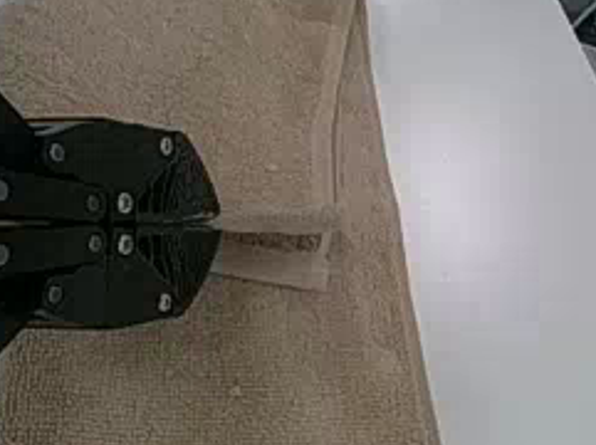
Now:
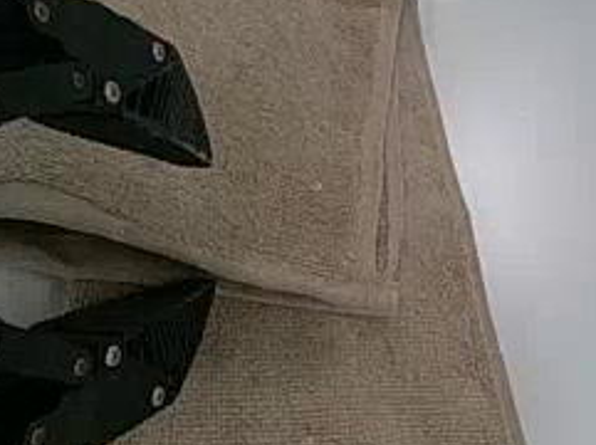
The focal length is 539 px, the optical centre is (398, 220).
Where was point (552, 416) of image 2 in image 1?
[473, 398]
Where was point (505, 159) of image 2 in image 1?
[443, 169]
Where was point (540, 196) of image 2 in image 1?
[473, 203]
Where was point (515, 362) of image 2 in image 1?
[442, 350]
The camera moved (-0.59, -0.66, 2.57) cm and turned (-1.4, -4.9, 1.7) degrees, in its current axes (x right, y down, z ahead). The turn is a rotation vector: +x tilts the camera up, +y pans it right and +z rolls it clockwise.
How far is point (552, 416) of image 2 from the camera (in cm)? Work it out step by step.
Same point in image 1: (473, 398)
Lens distortion: small
With the camera's turn undone = (473, 398) rotated by (1.4, 4.9, -1.7) degrees = (525, 383)
Shift in y = 383 - 416 = -33 px
Pixels from centre = 383 - 220 = 163 px
Depth = (focal length * move down - pixels from centre * move ahead) / shift = (539 * (-0.66) - 163 * 2.57) / (-33) = (-355.74 - 418.91) / (-33) = -774.65 / (-33) = 23.5 cm
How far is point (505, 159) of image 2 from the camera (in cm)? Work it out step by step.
Same point in image 1: (443, 169)
Lens distortion: small
With the camera's turn undone = (443, 169) rotated by (1.4, 4.9, -1.7) degrees = (488, 153)
Shift in x = 488 - 505 = -17 px
Pixels from centre = 488 - 398 = 90 px
Depth = (focal length * move right - pixels from centre * move ahead) / shift = (539 * (-0.59) - 90 * 2.57) / (-17) = (-318.01 - 231.3) / (-17) = -549.31 / (-17) = 32.3 cm
